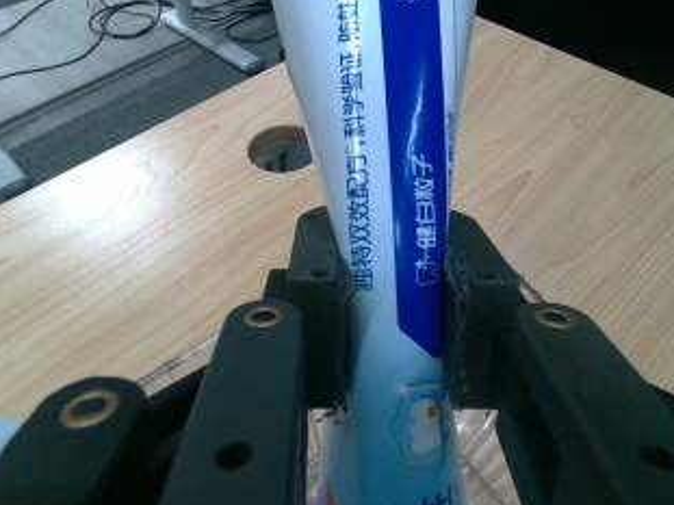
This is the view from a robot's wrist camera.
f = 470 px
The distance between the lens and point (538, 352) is 66 millimeters.
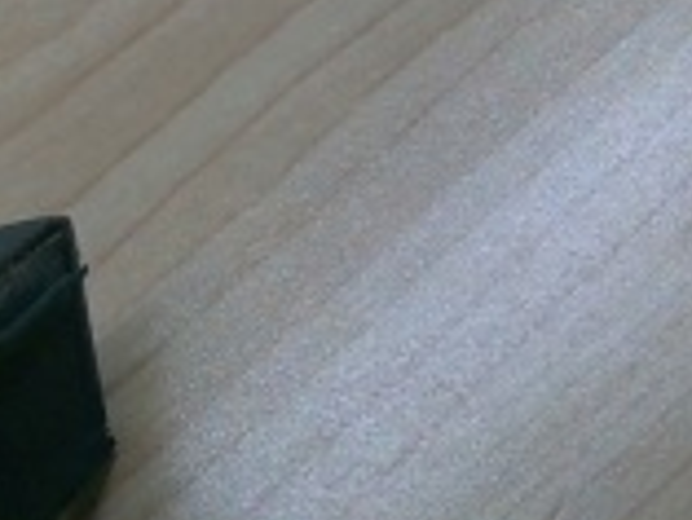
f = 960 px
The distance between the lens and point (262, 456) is 98 millimeters.
